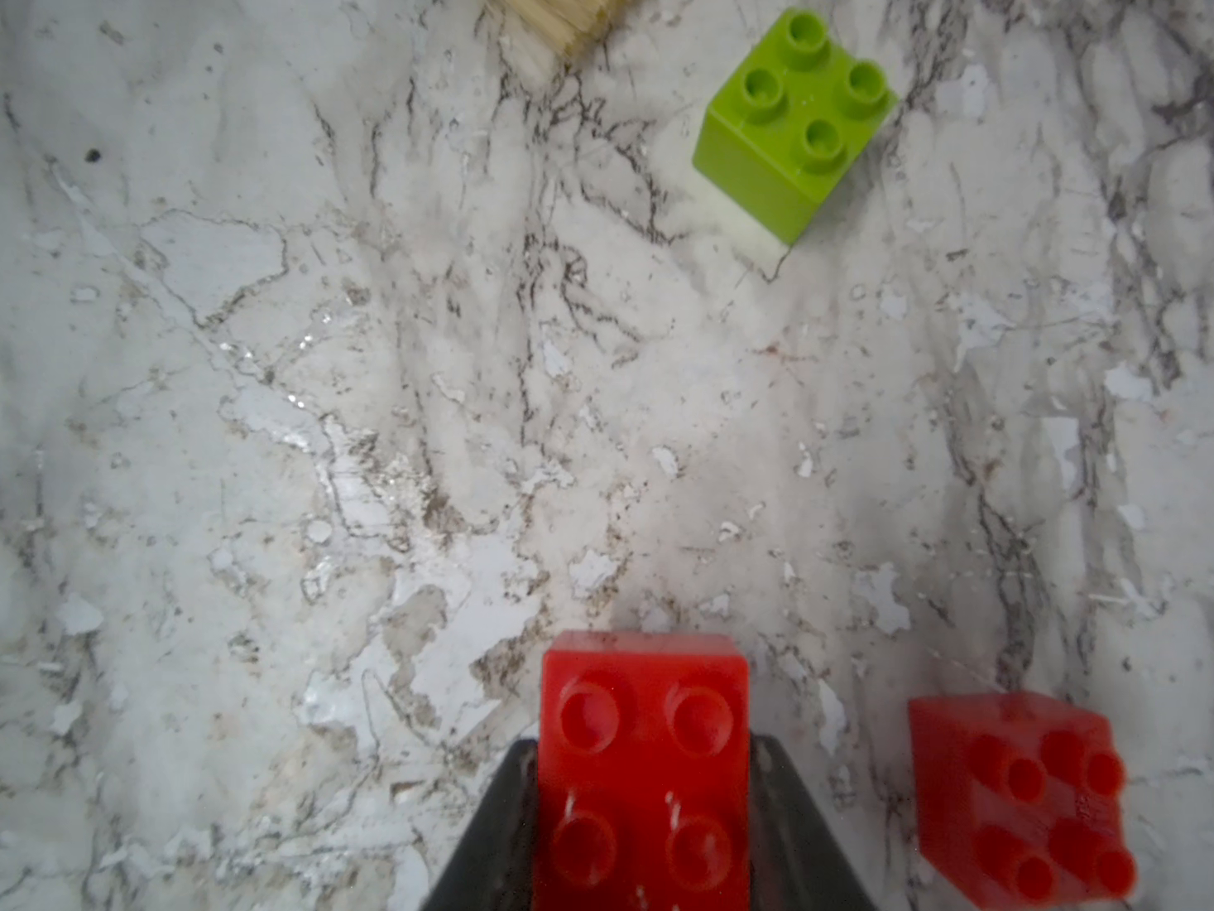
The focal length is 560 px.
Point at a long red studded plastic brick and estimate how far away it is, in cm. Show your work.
Position in the image: (639, 860)
Endpoints: (539, 795), (746, 795)
Size in pixels = 746 - 539 = 207 px
Real size ≈ 3.1 cm
Depth = focal length · real size / size in pixels = 560 · 3.1 / 207 = 8.4 cm
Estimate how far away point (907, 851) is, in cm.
12.3
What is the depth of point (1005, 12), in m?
0.152
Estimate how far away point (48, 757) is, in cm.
11.1
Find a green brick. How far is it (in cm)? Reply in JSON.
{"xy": [794, 118], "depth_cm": 12.1}
